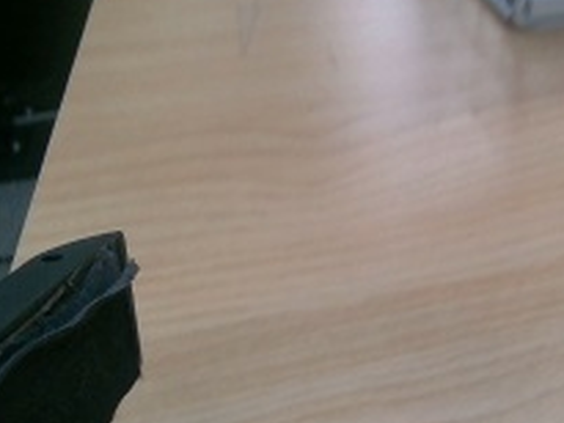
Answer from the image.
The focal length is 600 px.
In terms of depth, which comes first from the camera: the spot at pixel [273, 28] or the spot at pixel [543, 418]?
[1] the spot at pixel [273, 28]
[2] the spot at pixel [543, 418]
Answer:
[2] the spot at pixel [543, 418]
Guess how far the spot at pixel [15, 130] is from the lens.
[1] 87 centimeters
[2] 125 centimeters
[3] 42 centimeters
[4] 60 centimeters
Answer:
[2] 125 centimeters
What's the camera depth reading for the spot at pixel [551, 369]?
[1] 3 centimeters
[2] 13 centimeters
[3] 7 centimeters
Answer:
[2] 13 centimeters
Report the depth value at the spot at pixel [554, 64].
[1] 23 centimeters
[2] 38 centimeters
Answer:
[1] 23 centimeters
